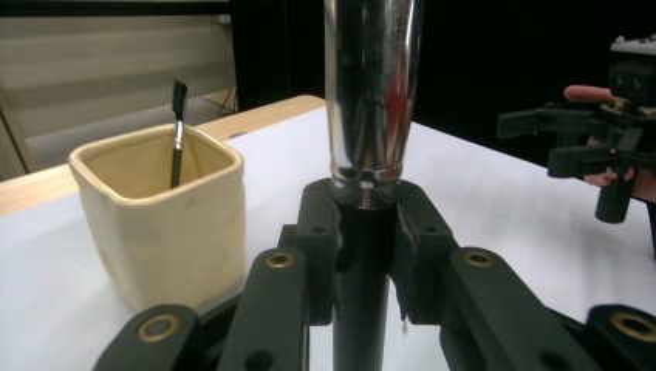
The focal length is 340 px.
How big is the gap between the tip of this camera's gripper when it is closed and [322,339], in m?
0.16

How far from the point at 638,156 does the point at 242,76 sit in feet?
4.43

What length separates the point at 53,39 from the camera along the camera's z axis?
3.662 feet

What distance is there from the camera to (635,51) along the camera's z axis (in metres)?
0.28

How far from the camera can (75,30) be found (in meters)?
1.15

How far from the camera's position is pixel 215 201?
0.20 meters

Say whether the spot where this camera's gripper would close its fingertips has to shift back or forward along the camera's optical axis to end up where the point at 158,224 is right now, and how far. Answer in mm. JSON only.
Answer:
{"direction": "forward", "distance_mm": 64}

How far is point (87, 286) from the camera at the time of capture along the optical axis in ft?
0.81

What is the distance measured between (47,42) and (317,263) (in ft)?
4.84

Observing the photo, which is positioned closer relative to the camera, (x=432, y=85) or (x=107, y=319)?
(x=107, y=319)

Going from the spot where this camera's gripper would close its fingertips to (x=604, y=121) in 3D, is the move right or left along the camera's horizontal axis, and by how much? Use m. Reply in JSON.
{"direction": "right", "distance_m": 0.234}

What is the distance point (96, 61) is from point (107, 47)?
66 mm

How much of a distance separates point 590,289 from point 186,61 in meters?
1.68

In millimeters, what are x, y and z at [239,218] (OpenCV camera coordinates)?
(-61, 22, 227)

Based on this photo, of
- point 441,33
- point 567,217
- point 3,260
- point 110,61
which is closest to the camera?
point 3,260

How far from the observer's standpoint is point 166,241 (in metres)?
0.18

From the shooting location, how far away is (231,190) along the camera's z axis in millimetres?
210

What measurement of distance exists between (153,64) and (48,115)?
17.27 inches

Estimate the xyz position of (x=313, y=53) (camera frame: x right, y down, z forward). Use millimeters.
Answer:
(-63, -541, 1368)

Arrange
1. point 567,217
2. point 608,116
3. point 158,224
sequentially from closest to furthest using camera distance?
point 158,224 → point 608,116 → point 567,217

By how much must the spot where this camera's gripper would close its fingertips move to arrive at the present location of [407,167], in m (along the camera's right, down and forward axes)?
(0.099, -0.032, 0.350)

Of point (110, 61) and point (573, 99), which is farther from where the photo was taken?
point (110, 61)

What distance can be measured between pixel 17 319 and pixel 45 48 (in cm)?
127.7

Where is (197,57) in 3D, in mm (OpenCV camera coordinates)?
(-626, -609, 1591)

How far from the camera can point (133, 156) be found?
229 mm

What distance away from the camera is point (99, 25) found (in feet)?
3.95

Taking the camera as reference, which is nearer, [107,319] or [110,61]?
[107,319]
